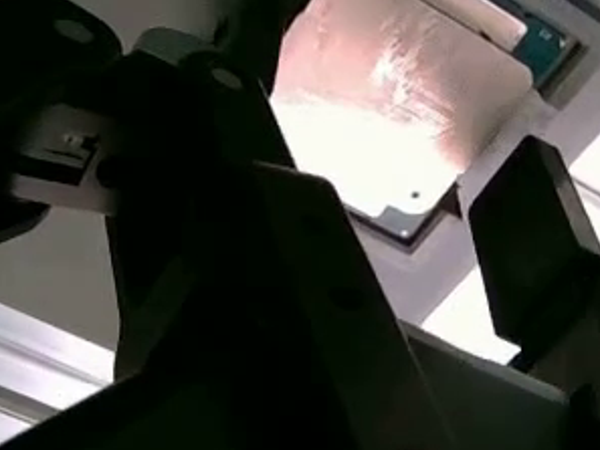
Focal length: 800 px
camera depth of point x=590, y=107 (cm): 15.8
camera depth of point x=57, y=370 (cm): 22.4
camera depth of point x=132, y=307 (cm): 10.9
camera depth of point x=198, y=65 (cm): 11.8
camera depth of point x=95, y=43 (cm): 10.8
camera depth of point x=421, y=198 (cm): 15.6
